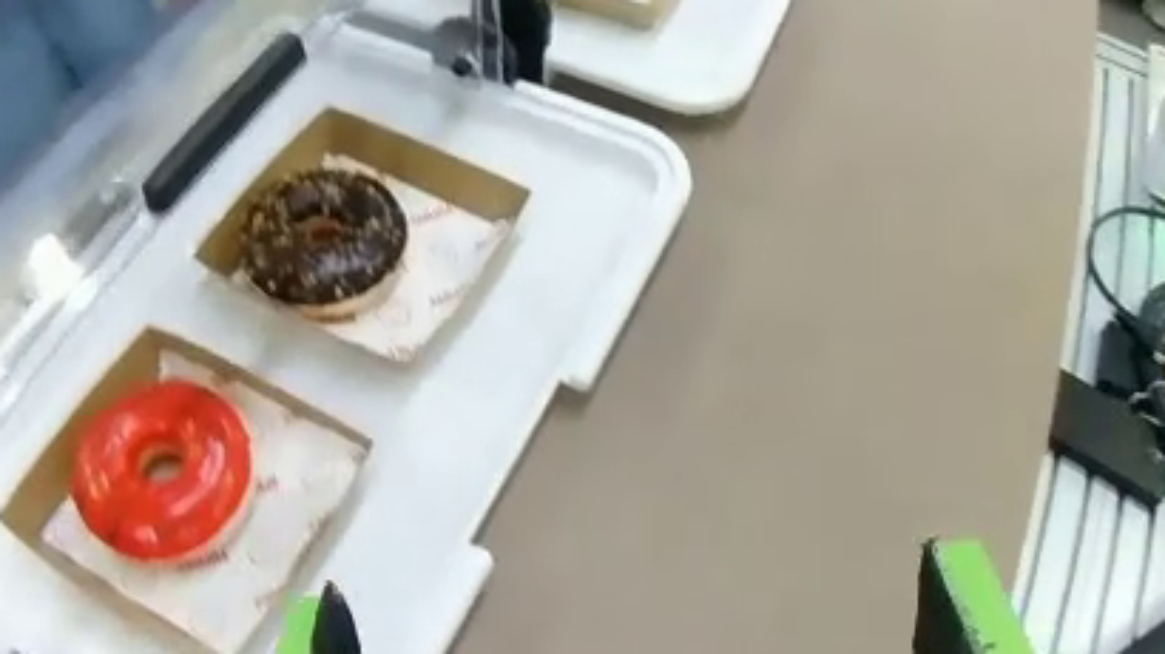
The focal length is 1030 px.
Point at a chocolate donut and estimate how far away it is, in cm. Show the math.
Location: (325, 231)
Endpoints: (249, 216), (397, 265)
Size in pixels = sqrt((397 - 249)**2 + (265 - 216)**2) = 156 px
Actual size ~ 8.6 cm
Depth = focal length * actual size / size in pixels = 1030 * 8.6 / 156 = 56.8 cm
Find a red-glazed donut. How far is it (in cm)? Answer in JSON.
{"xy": [160, 484], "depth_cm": 45.3}
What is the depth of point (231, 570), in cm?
46.0
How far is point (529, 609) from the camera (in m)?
0.46
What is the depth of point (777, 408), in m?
0.53
